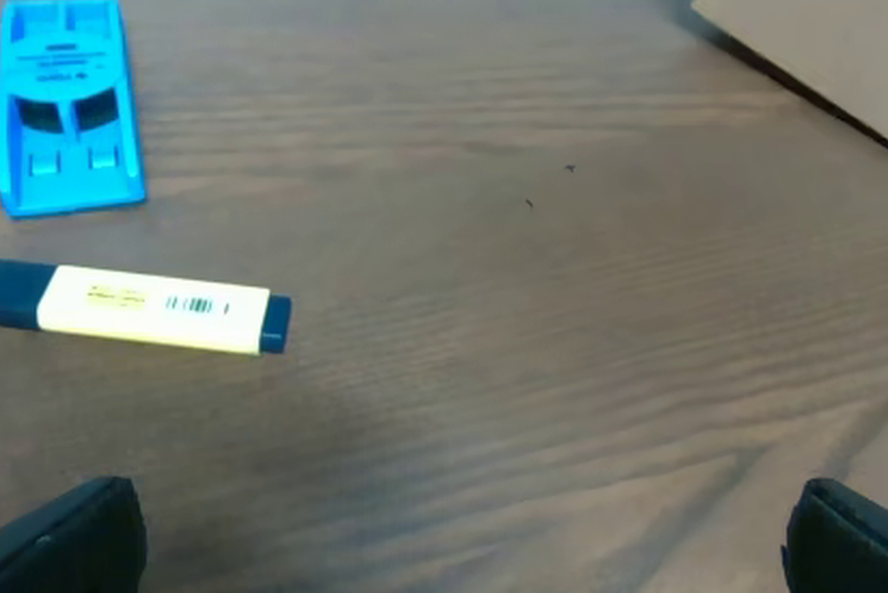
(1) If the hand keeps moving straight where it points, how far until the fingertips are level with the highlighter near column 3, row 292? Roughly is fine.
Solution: Roughly 0.14 m.
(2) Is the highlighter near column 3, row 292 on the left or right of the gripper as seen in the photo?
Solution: Left, I think.
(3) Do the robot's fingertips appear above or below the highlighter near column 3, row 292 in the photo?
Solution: The robot's fingertips appear below the highlighter near column 3, row 292 in the photo.
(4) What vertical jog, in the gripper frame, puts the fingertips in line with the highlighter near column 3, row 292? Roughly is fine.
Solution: You'd move 0.04 m down.
